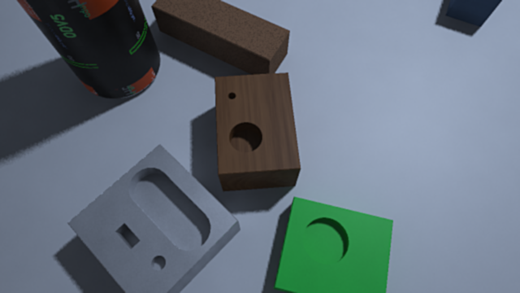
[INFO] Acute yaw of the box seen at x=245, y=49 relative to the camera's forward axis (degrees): 61 deg
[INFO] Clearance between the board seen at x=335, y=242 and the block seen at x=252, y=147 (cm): 1.2 centimetres
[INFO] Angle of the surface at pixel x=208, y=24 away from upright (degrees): 90 deg
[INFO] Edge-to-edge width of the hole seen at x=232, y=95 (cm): 0.6 centimetres
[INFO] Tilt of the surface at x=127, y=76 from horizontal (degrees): 90 deg
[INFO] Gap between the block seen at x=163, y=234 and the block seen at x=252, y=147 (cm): 1.1 centimetres
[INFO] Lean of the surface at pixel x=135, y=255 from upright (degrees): 90 deg
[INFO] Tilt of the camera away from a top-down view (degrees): 24 deg
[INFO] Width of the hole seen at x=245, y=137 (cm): 2.2 centimetres
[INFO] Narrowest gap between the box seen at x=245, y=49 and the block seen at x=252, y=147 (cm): 1.6 centimetres
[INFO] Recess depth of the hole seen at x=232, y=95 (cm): 0.5 centimetres
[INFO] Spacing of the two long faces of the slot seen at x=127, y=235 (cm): 0.7 centimetres
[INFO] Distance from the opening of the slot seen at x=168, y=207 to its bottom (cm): 1.1 centimetres
